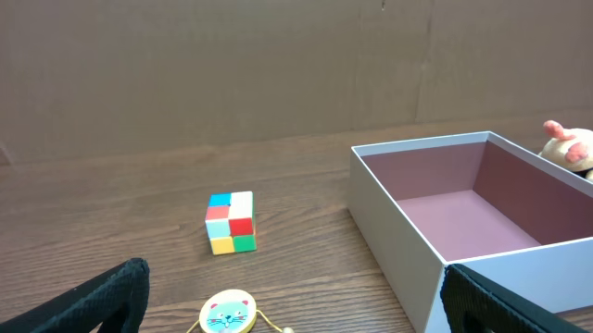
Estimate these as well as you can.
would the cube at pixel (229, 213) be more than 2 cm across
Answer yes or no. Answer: Yes
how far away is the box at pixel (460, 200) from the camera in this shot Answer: 41.1 cm
